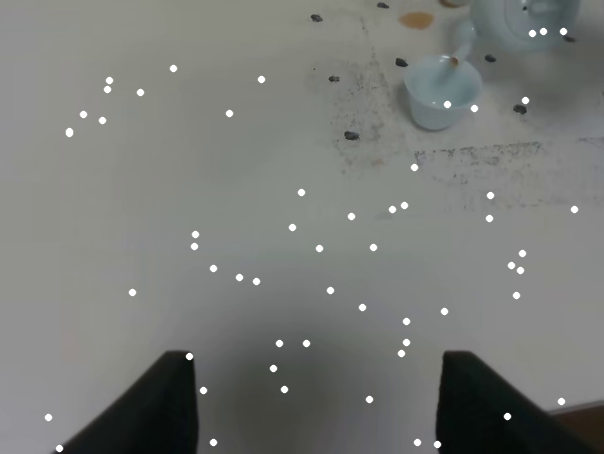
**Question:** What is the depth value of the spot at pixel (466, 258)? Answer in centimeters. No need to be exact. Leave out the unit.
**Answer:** 38

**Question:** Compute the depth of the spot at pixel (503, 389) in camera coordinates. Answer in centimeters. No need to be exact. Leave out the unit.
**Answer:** 10

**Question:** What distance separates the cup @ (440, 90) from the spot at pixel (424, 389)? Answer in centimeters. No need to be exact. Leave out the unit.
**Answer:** 23

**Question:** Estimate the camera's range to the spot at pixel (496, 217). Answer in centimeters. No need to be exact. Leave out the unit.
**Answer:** 40

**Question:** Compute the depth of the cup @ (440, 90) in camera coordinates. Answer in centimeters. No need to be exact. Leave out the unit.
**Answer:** 44

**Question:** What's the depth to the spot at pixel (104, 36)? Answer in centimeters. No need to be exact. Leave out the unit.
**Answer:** 50

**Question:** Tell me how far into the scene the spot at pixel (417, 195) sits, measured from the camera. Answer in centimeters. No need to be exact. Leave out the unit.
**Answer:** 41

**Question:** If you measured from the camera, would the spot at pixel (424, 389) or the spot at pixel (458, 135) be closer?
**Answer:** spot at pixel (424, 389)

